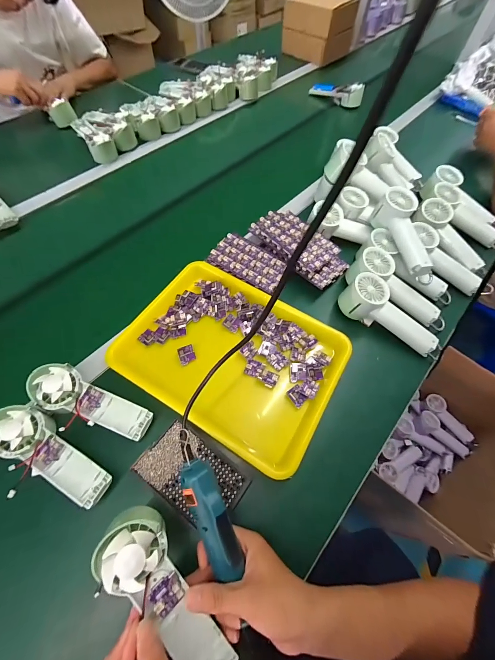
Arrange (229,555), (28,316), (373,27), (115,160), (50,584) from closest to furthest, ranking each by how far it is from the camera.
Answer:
1. (229,555)
2. (50,584)
3. (28,316)
4. (115,160)
5. (373,27)

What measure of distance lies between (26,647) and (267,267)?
0.663 metres

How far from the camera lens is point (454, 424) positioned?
95.6 centimetres

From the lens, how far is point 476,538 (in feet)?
2.126

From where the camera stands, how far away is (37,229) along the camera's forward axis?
65.9 centimetres

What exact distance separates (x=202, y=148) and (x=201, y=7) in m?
0.638

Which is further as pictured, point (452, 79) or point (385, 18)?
point (385, 18)

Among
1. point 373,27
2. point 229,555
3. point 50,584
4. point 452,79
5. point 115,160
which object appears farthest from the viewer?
point 373,27

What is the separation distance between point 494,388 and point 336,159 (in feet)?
2.496

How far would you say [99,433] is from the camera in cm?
38.7

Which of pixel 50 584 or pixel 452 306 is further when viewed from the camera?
pixel 452 306

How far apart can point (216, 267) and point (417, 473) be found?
943 mm

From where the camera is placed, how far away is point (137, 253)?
0.573 metres

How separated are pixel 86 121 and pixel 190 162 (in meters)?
0.296

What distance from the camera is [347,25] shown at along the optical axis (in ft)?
3.330

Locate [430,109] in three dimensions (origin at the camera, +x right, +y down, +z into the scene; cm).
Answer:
(61.4, -74.4, 94.3)

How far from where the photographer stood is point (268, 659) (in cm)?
28.8

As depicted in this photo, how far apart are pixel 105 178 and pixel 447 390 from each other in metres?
1.241

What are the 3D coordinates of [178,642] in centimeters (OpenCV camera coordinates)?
(-6.6, 29.6, 26.8)

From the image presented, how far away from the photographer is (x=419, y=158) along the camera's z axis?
1.020 m

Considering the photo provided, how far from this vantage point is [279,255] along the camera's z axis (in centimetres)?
54.5

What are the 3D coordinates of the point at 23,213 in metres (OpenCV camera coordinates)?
(-0.496, -0.258, 0.614)
